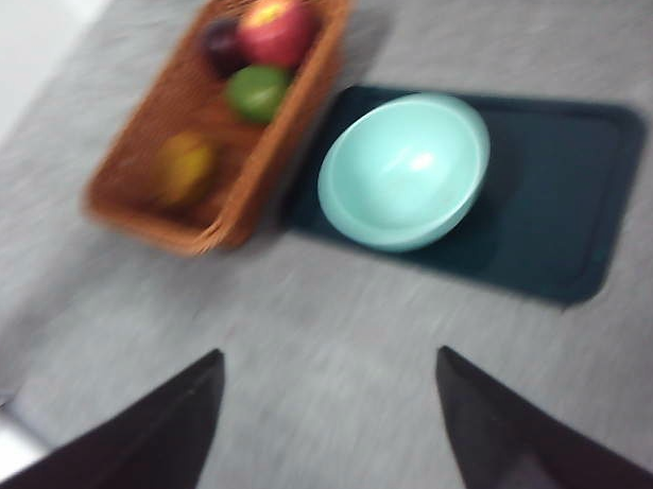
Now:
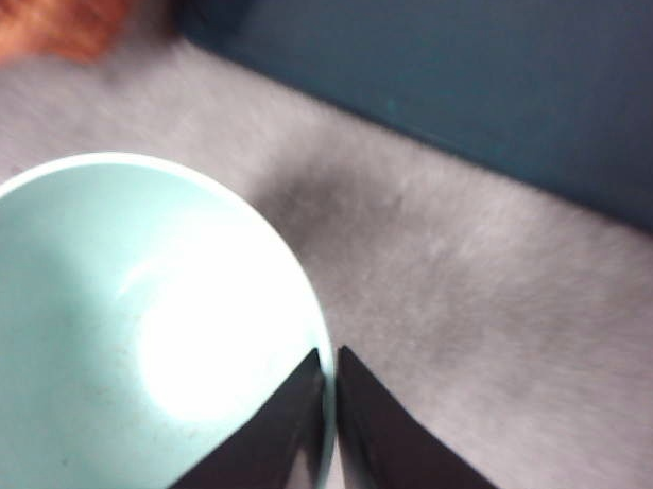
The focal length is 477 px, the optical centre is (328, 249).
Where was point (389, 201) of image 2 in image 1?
[405, 302]
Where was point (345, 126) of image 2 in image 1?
[377, 265]
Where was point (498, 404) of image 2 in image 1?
hidden
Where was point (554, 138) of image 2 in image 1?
[487, 259]
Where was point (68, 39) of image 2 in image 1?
[232, 239]
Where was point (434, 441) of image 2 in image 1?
on the gripper
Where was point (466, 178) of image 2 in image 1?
[445, 285]
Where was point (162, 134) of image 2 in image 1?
[278, 281]
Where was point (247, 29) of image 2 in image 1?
[321, 222]
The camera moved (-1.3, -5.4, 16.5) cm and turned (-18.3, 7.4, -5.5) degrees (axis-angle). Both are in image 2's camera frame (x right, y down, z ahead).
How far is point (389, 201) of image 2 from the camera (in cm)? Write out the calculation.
Match in image 1: (405, 302)
Lens distortion: small
Corrected for the turn = (405, 302) rotated by (18.3, -7.4, 5.5) degrees = (345, 153)
Shift in y = 153 - 201 = -48 px
Pixels from centre = 153 - 249 = -96 px
Depth = (focal length * move down - pixels from centre * move ahead) / shift = (477 * (-5.4) - (-96) * 16.5) / (-48) = (-2575.8 - (-1584)) / (-48) = -991.8 / (-48) = 20.7 cm
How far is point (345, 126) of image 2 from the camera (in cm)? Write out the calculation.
Match in image 1: (377, 265)
Lens distortion: small
Corrected for the turn = (377, 265) rotated by (18.3, -7.4, 5.5) degrees = (321, 111)
Shift in x = 321 - 345 = -24 px
Pixels from centre = 321 - 328 = -7 px
Depth = (focal length * move right - pixels from centre * move ahead) / shift = (477 * (-1.3) - (-7) * 16.5) / (-24) = (-620.1 - (-115.5)) / (-24) = -504.6 / (-24) = 21.0 cm
